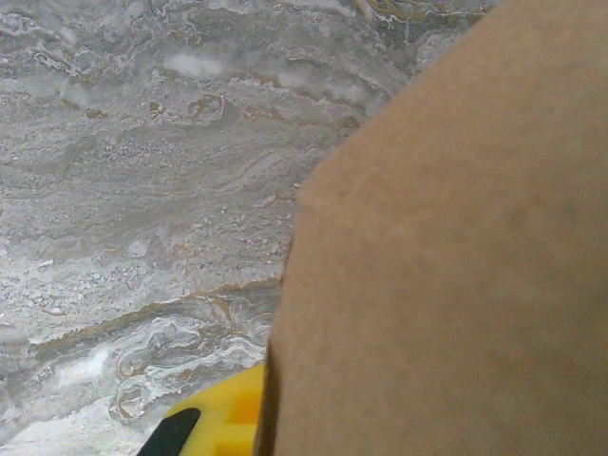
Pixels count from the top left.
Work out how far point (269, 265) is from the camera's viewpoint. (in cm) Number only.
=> 23.4
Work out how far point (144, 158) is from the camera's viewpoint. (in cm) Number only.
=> 22.1
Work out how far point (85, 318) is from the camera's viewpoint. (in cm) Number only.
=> 22.6
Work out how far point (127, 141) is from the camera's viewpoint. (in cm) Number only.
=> 21.9
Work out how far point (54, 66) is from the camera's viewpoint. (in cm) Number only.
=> 21.1
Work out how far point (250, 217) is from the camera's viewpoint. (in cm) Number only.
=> 23.0
